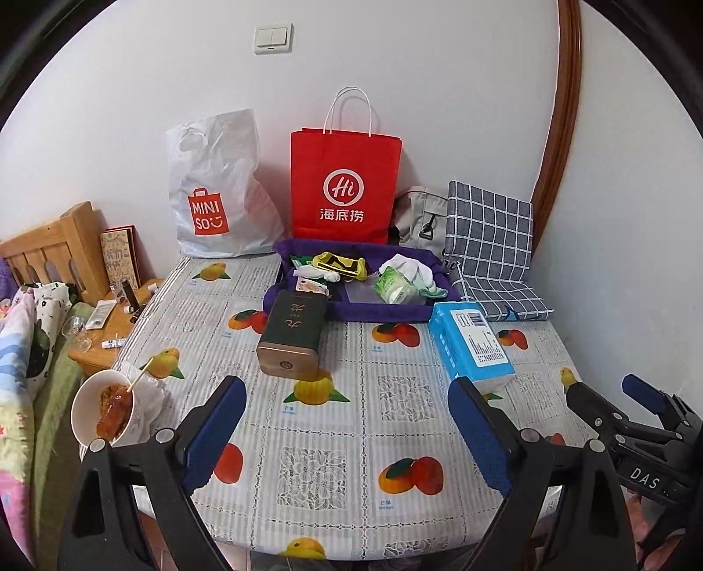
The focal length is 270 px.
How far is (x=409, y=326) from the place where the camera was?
467 mm

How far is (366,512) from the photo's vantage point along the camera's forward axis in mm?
237

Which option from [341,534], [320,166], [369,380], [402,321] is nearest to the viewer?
[341,534]

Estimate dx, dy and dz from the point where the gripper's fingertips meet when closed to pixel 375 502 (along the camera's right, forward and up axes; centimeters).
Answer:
(3.2, 11.7, -19.1)

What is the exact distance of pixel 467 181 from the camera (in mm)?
641

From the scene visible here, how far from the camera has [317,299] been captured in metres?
0.403

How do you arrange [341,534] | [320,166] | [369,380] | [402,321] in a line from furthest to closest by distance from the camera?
[320,166]
[402,321]
[369,380]
[341,534]

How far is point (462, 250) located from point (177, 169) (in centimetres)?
62.3

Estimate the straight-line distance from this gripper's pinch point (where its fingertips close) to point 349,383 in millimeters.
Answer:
255

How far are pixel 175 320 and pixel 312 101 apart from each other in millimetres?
558

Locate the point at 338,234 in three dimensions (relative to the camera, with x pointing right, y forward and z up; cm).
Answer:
(-1.9, 60.9, 16.3)

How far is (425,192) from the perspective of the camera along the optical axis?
562 millimetres

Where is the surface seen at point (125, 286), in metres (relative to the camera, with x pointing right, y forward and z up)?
(-0.639, 0.583, 0.054)

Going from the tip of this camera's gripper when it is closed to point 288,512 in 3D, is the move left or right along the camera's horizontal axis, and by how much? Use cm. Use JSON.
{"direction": "left", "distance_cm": 6.5}

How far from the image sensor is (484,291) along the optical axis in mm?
543

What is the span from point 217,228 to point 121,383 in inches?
13.84

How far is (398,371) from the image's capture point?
39.7cm

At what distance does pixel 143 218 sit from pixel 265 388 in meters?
0.708

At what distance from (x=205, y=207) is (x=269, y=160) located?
23.0 cm

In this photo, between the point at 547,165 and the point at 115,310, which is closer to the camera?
the point at 547,165

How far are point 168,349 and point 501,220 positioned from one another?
74.4cm

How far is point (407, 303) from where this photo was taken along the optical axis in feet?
1.536

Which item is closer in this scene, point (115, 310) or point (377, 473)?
point (377, 473)

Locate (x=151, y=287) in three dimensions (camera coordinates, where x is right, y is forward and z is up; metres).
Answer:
(-0.615, 0.688, 0.055)

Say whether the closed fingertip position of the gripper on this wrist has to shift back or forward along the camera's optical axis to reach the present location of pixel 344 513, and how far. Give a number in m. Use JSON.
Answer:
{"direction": "forward", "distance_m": 0.104}

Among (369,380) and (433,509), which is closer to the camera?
(433,509)

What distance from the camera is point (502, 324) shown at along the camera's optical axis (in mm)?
498
